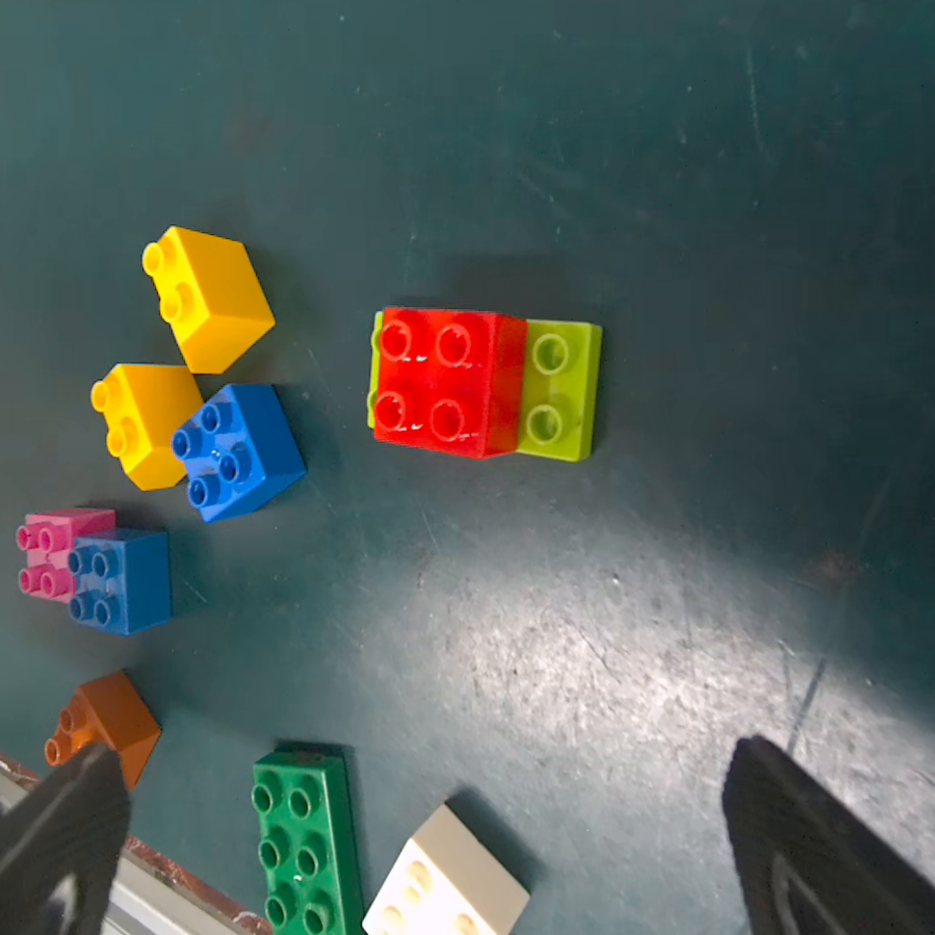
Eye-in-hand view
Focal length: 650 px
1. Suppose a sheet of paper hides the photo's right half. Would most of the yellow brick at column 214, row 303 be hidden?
no
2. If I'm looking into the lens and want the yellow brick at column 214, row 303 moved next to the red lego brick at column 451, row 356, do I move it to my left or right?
left
